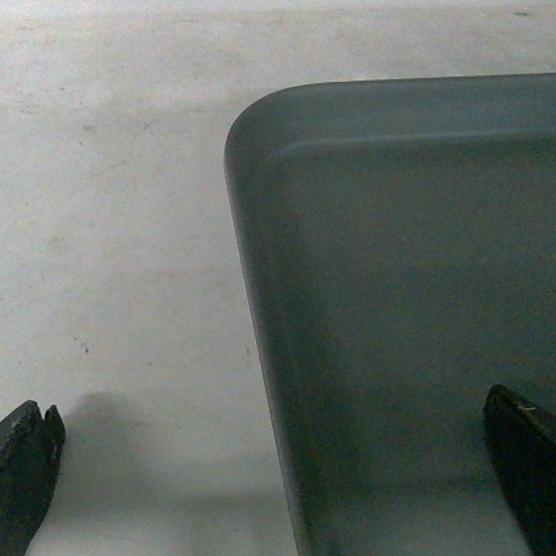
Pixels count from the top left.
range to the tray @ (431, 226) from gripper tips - 3.1 inches
